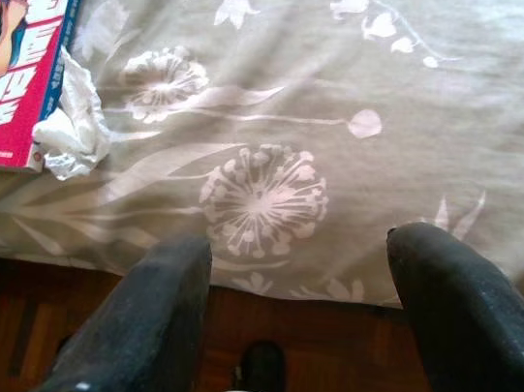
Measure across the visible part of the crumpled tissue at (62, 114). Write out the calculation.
True size ≈ 4.1 cm
Edge pixels: (41, 121), (100, 103)
Size in pixels = √((100 - 41)² + (121 - 103)²) = 62 px
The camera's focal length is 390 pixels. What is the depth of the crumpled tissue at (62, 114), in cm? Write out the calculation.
Depth = focal length × true size / size in pixels = 390 × 4.1 / 62 = 25.8 cm
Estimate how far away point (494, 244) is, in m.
0.26
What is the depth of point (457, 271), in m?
0.07
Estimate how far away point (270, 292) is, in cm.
30.7
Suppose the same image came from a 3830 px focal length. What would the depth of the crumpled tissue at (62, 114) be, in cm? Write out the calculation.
Depth = focal length × true size / size in pixels = 3830 × 4.1 / 62 = 253.3 cm
